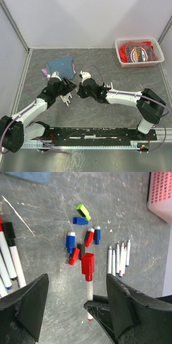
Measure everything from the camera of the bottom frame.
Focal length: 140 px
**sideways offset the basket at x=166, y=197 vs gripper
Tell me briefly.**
Approximately 10.9 in right.

